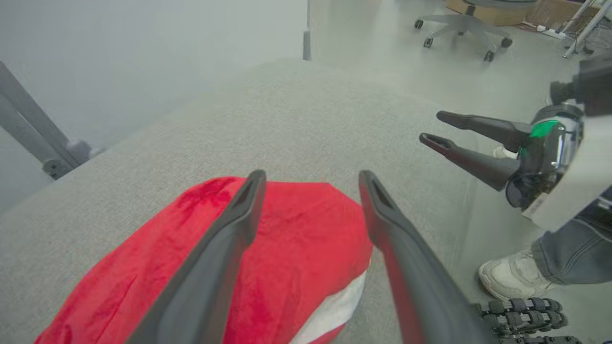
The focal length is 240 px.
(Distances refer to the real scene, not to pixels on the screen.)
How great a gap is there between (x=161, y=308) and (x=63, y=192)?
0.304m

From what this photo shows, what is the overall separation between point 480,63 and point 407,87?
0.608 meters

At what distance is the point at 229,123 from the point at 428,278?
0.361 m

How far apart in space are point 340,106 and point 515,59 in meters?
1.751

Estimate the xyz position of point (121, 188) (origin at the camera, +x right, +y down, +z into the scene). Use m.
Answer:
(-0.208, 0.027, 0.258)

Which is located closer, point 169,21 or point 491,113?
point 169,21

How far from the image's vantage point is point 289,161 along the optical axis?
32.6cm

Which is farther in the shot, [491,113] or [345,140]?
[491,113]

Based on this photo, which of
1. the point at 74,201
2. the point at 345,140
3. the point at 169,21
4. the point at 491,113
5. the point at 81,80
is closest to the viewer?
the point at 74,201

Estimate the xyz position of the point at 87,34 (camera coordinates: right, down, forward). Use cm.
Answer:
(-42.9, -25.8, 43.3)

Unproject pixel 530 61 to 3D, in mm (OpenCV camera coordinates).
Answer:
(1455, -674, 1442)

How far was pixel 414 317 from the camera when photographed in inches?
2.31

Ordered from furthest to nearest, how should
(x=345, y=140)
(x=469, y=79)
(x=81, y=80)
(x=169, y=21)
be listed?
(x=469, y=79)
(x=169, y=21)
(x=81, y=80)
(x=345, y=140)

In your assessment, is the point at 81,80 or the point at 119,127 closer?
the point at 81,80

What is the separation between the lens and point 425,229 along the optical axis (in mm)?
270

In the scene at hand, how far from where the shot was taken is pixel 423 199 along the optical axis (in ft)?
0.977

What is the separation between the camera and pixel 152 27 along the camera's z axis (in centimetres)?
52.4

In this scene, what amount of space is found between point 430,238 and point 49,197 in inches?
16.74

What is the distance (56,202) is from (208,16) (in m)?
0.586

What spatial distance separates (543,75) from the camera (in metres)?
1.330

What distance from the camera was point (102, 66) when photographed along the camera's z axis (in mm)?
476

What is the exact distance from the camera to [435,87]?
1.245 meters

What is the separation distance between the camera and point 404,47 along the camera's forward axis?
5.184 ft
